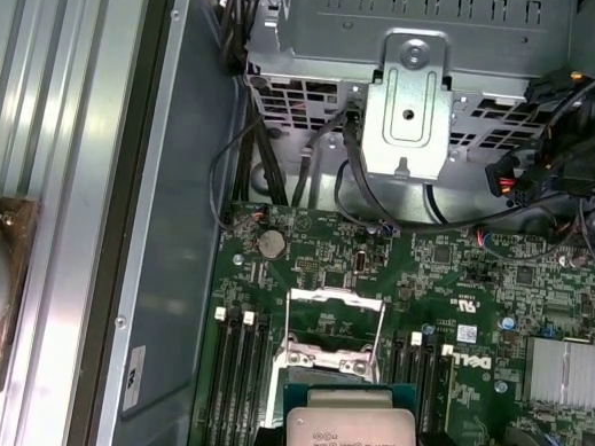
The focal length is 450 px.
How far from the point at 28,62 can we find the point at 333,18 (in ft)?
0.927

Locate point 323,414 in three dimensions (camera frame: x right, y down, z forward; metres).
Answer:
(0.008, 0.061, 0.142)

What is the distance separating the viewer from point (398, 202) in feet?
1.135

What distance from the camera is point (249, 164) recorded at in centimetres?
36.0

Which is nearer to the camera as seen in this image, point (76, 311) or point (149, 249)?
point (149, 249)

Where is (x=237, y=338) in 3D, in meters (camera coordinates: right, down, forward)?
(-0.043, 0.084, 0.324)

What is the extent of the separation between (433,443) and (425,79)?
19.7cm

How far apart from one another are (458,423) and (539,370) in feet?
0.213

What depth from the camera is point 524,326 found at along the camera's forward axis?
31.3 cm

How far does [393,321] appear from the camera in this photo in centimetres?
32.0

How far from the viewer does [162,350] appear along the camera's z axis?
25.1 centimetres

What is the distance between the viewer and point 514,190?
249mm

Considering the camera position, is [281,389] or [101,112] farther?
[101,112]

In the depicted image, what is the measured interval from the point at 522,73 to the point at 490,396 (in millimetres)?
209

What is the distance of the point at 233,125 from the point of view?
0.342 meters

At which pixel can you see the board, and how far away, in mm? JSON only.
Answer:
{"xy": [499, 292], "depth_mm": 318}

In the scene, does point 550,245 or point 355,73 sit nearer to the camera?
point 355,73

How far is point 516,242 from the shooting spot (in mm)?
322
